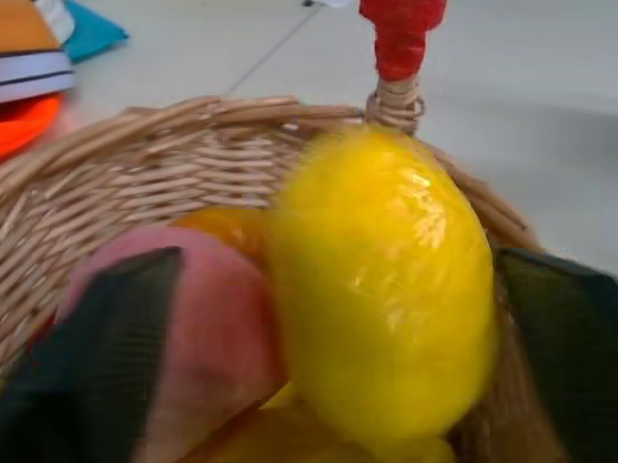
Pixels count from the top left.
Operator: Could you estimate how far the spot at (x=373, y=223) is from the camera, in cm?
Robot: That's 8.6 cm.
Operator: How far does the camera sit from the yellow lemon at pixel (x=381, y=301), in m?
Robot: About 0.084 m.
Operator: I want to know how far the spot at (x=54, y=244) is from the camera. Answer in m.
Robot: It's about 0.177 m away.
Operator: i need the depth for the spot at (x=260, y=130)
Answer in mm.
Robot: I'd say 183 mm.
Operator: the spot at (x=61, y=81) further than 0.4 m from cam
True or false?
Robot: false
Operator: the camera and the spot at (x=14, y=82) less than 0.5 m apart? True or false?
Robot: true
